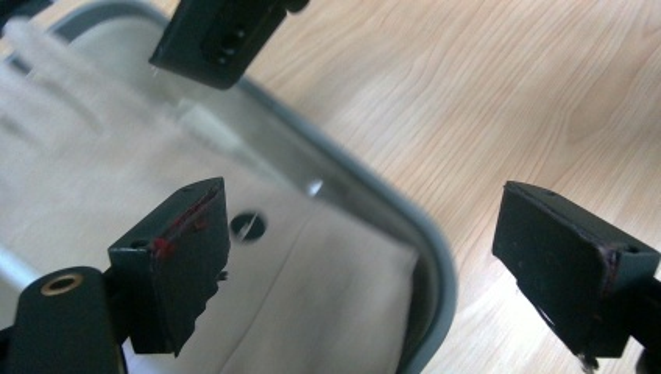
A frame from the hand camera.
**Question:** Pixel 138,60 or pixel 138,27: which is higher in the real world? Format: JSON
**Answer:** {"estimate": "pixel 138,27"}

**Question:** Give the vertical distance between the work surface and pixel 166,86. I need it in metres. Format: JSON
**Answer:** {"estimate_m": 0.020}

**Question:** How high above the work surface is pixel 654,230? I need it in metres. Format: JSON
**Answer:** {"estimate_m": 0.000}

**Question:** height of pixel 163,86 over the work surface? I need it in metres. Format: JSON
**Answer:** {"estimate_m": 0.020}

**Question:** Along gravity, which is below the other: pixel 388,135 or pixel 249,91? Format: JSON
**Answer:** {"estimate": "pixel 388,135"}

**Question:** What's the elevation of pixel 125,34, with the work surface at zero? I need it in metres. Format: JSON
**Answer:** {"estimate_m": 0.066}

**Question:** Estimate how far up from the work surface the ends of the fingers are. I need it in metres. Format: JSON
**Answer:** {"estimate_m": 0.111}

